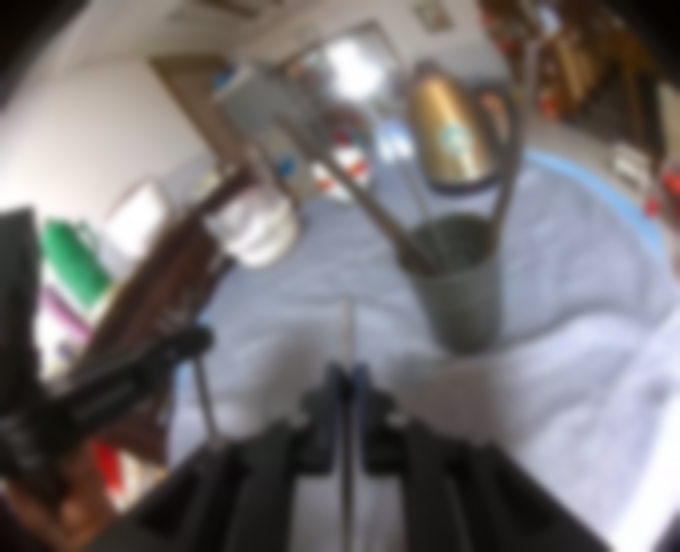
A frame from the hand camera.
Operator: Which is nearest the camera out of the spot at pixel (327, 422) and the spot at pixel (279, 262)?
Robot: the spot at pixel (327, 422)
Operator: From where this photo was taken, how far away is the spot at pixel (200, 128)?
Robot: roughly 188.1 cm
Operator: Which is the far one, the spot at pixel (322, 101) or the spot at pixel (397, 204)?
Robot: the spot at pixel (322, 101)
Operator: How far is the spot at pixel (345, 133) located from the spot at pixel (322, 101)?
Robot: roughly 78.4 cm
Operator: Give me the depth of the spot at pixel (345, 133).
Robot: roughly 344.7 cm
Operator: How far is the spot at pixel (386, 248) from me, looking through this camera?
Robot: roughly 38.3 cm
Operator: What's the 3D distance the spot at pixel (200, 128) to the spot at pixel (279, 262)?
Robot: roughly 245.9 cm
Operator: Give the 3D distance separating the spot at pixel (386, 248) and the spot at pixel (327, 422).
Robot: roughly 33.3 cm
